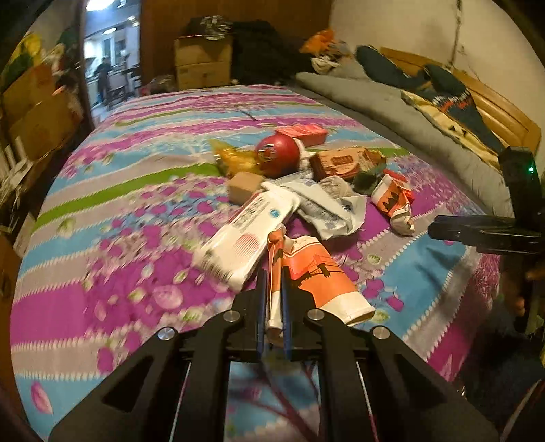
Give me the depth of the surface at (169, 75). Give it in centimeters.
~123.2 centimeters

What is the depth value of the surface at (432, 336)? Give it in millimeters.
~145 millimeters

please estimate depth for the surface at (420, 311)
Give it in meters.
~0.166 meters

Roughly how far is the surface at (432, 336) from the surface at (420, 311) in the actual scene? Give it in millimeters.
~34 millimeters

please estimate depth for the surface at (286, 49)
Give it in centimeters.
~137.5 centimeters

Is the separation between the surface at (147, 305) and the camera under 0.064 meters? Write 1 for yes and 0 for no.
0

